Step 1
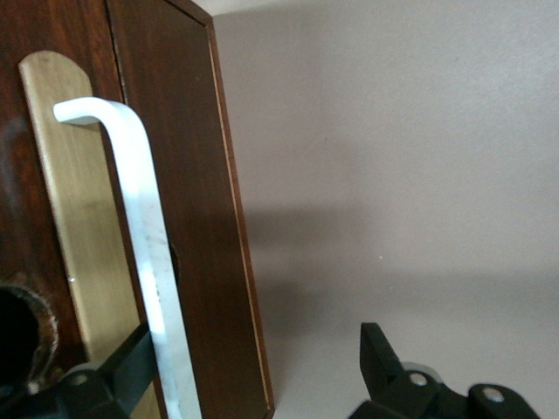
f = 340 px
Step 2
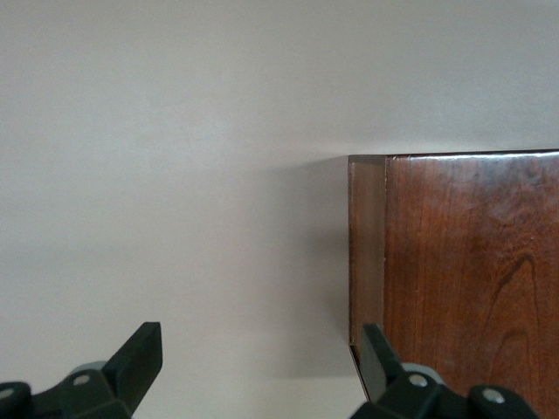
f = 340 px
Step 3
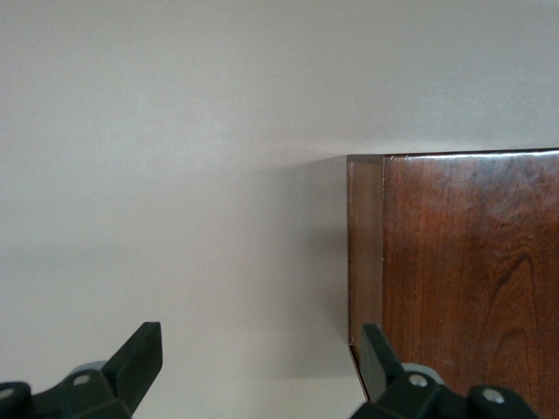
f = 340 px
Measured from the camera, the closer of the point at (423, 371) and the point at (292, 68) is the point at (423, 371).
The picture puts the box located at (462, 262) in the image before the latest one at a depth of 37.0 centimeters.
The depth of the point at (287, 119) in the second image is 55.2 centimeters.
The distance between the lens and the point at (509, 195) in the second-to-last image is 35.7 centimeters.
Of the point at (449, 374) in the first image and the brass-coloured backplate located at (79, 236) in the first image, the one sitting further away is the point at (449, 374) in the first image.
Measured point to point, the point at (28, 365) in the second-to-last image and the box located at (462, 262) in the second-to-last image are 75.2 centimeters apart.
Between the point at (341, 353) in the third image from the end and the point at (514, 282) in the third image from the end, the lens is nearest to the point at (514, 282) in the third image from the end.
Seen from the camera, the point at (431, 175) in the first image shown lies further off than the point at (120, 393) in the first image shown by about 12.0 centimeters.
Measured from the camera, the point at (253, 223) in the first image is 28.4 centimeters away.
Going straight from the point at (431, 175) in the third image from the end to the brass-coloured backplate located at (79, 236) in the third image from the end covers 21.2 centimeters.
